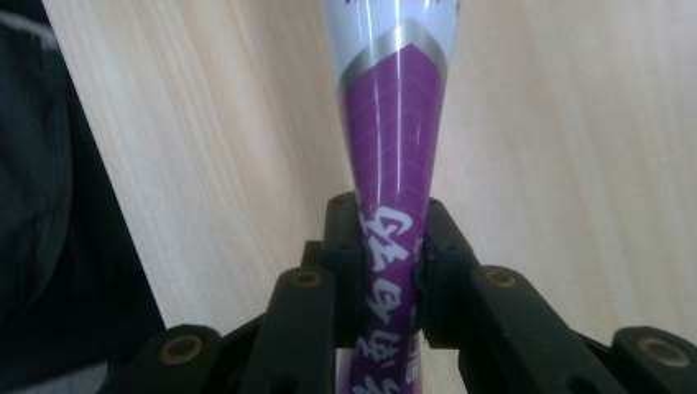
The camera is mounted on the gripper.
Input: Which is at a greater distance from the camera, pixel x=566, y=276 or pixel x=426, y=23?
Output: Pixel x=566, y=276.
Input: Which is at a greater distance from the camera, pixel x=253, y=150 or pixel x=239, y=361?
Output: Pixel x=253, y=150.
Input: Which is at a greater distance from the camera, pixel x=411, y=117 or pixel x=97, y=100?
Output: Pixel x=97, y=100.
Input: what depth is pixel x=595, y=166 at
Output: Approx. 0.158 m.
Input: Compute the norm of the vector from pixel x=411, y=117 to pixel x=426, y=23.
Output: Approx. 0.019 m.
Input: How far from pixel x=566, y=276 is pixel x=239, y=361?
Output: Approx. 0.155 m.
